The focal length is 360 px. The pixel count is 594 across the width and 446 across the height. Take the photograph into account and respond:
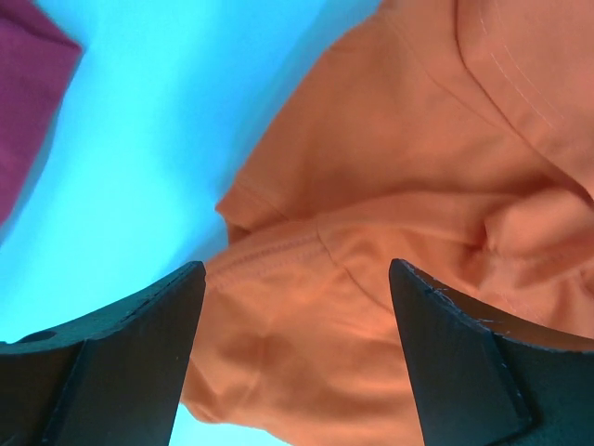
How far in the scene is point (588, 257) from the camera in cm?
17.2

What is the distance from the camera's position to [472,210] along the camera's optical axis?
18.1cm

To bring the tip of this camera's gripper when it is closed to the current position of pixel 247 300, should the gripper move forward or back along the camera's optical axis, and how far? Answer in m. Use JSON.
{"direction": "forward", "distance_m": 0.037}

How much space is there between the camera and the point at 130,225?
0.195 metres

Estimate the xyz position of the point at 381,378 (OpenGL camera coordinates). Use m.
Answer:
(0.047, -0.084, -0.196)

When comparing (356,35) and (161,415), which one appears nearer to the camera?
(161,415)

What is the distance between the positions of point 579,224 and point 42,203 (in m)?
0.276

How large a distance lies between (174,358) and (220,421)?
9.8cm

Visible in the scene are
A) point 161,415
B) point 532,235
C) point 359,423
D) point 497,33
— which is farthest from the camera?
point 359,423

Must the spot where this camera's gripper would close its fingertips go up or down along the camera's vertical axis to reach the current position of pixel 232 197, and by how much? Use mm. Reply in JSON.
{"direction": "up", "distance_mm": 31}

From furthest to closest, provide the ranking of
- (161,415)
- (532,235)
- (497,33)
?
(532,235) > (497,33) > (161,415)

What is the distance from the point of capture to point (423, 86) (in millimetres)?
161

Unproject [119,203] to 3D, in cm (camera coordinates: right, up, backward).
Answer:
(-9.4, 1.1, -19.2)

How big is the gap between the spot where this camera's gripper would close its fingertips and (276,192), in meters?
0.044

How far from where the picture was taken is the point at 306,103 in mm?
166

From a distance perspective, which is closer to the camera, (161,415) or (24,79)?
(161,415)

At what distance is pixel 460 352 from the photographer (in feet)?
0.281

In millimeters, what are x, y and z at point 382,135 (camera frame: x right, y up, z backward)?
(42, 43, -173)

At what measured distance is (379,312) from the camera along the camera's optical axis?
7.59 inches

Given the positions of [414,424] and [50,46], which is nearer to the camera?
[50,46]

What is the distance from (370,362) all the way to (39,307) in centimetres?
19.1

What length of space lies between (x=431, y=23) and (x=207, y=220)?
140 mm

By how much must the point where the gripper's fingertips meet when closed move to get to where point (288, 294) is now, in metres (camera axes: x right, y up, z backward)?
(-0.002, -0.018, -0.038)

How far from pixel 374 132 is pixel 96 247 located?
0.160m

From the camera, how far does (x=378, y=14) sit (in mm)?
149

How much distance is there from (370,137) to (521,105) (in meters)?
0.069

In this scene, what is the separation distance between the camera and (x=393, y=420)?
200 millimetres
